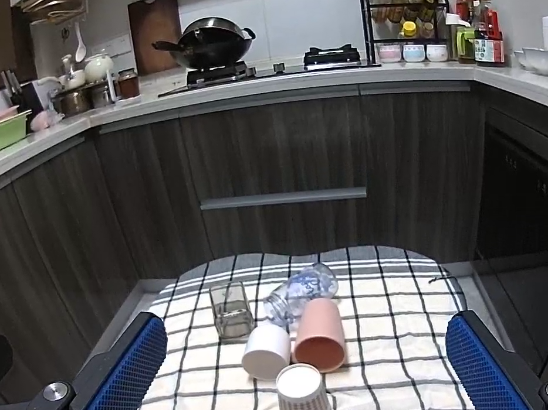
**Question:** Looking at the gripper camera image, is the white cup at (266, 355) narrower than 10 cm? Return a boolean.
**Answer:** True

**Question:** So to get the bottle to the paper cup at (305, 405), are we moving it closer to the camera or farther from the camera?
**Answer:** closer

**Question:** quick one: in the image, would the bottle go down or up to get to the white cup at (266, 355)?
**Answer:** down

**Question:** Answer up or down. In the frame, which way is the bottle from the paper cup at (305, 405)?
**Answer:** up

